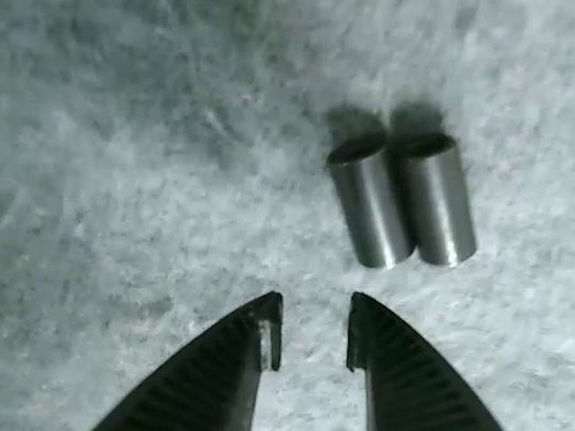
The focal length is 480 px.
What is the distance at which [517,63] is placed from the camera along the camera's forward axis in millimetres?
129

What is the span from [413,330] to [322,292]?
52 mm

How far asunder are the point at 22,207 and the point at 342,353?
11.4 centimetres

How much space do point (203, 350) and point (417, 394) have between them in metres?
0.04

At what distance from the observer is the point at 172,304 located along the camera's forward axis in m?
0.17

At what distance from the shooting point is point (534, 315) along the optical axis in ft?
0.52

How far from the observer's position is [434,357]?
101 mm

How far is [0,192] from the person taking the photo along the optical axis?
15.6 centimetres

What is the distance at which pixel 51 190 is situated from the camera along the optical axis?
0.15 metres

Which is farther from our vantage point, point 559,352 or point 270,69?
point 559,352

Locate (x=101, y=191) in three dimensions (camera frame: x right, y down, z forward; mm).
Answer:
(-57, -7, 153)

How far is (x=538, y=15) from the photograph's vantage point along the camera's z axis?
0.12 meters

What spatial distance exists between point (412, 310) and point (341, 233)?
37mm

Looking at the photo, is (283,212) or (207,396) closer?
(207,396)

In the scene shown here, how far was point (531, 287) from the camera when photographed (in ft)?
0.50

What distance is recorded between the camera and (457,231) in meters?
0.13

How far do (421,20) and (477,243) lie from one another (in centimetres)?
6.9

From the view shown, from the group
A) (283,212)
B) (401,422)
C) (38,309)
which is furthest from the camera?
(38,309)

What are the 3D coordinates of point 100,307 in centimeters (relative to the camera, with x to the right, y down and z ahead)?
(-6.3, 3.1, 16.9)

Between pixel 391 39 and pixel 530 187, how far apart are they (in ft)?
0.20

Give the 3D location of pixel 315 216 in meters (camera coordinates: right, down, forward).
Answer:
(0.009, 0.000, 0.150)

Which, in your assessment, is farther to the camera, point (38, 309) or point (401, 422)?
point (38, 309)

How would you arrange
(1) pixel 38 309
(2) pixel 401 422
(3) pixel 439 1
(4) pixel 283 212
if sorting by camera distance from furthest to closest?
1. (1) pixel 38 309
2. (4) pixel 283 212
3. (3) pixel 439 1
4. (2) pixel 401 422
